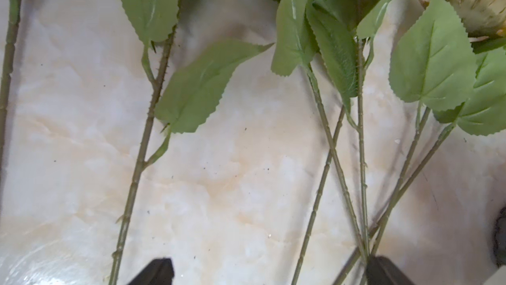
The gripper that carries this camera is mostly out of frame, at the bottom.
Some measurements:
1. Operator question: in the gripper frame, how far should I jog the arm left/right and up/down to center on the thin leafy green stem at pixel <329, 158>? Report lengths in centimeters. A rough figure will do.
right: 5 centimeters; down: 5 centimeters
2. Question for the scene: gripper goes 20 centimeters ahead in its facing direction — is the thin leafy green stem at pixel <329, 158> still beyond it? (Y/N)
N
